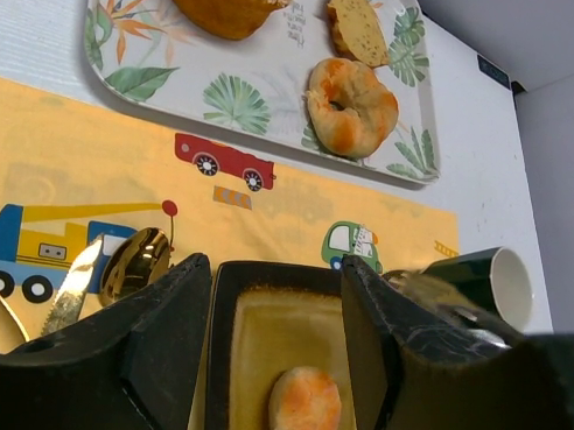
From where the picture was taken, pixel column 215, row 64 is about 0.42 metres away.
The distance from pixel column 363, row 273 to pixel column 35, row 2 is 0.35 metres.
From the lens, pixel column 35, row 2 is about 0.34 metres away.
